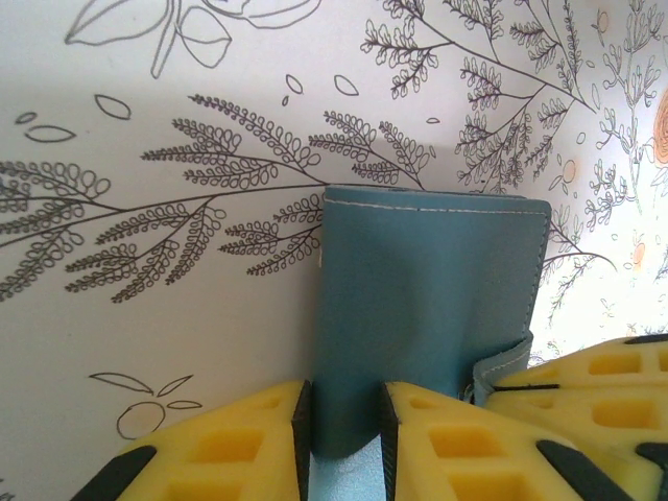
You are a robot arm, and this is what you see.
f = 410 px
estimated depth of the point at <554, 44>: 13 cm.
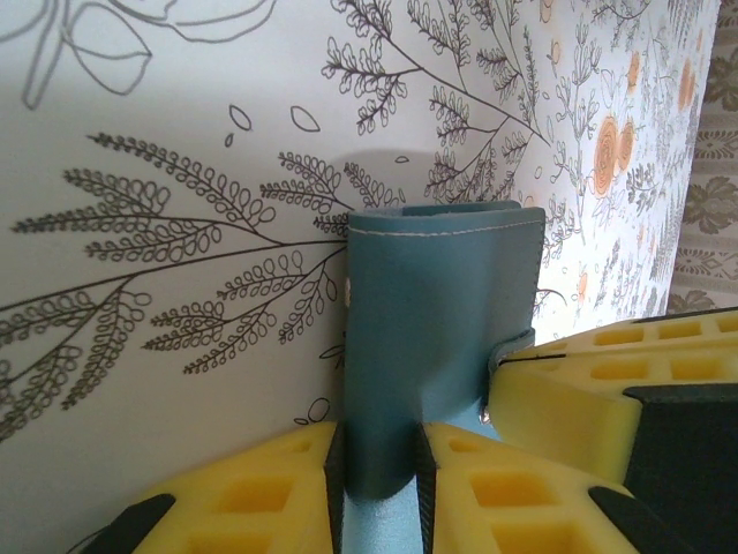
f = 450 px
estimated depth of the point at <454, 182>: 12 cm.
